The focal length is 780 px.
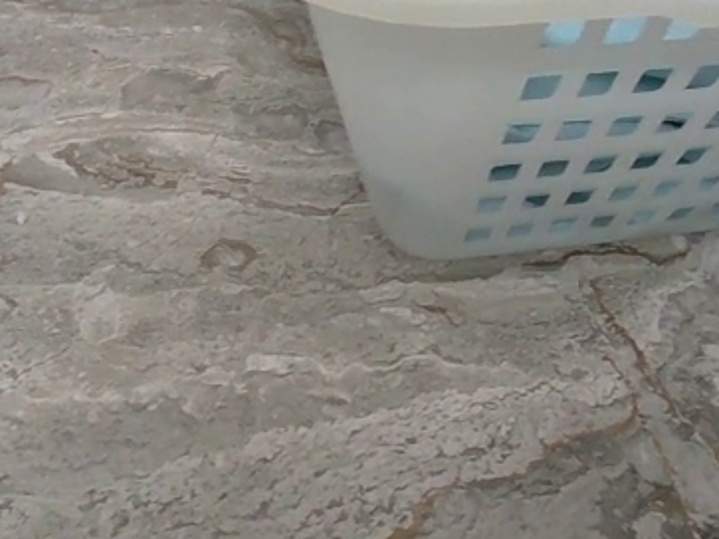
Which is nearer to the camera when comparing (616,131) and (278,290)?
(616,131)

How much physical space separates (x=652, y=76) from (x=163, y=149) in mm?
146

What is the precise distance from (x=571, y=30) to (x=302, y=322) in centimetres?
10.2

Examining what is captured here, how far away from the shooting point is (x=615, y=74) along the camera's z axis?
0.14 m

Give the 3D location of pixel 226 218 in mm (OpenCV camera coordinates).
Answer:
(-37, -14, 216)

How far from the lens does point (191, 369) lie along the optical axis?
0.18 m

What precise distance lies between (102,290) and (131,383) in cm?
3.0

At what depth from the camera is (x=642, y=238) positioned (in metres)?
0.21

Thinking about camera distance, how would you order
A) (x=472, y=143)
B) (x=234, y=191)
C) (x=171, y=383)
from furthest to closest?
(x=234, y=191) → (x=171, y=383) → (x=472, y=143)

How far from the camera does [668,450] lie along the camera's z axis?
0.573ft

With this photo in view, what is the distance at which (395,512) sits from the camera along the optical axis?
0.16 metres

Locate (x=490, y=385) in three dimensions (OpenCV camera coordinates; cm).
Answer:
(3.1, 2.7, 18.4)

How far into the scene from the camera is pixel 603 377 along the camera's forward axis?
0.19m

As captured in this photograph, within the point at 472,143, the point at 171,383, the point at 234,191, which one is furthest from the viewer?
the point at 234,191

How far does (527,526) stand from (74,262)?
5.14 inches

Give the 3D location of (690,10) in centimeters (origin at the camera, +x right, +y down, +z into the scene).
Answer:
(4.5, -3.6, 10.6)

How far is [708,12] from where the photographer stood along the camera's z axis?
106 mm

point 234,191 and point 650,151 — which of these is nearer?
point 650,151

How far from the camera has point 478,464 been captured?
0.17 metres

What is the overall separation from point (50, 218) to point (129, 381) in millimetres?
61

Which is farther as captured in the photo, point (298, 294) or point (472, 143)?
point (298, 294)

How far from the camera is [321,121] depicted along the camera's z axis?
244mm
